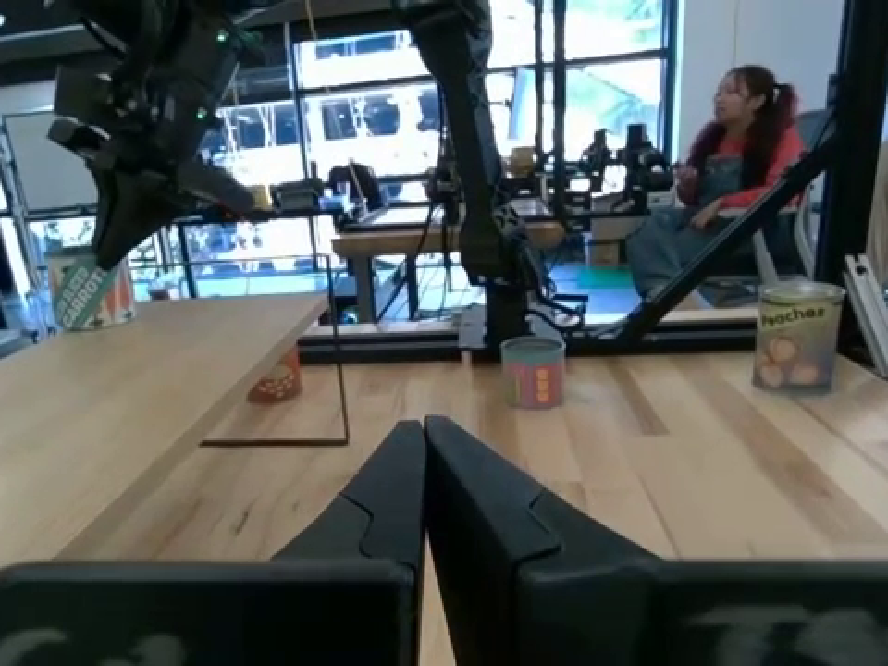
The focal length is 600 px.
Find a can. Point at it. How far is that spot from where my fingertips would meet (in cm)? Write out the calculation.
Where the fingertips would meet: at (420, 444), depth ≈ 11.0 cm
Can: at (800, 306), depth ≈ 55.6 cm
Ahead = object depth − fingertip depth = 55.6 − 11.0 = 44.6 cm
Right of the fingertips ≈ 39.8 cm
Down from the fingertips ≈ -5.0 cm
Total distance = √(ahead² + right² + down²) = √(44.6² + 39.8² + (-5.0)²) = 60.0 cm
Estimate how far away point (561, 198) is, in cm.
230.0
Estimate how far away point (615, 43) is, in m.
3.748
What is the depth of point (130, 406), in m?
0.302
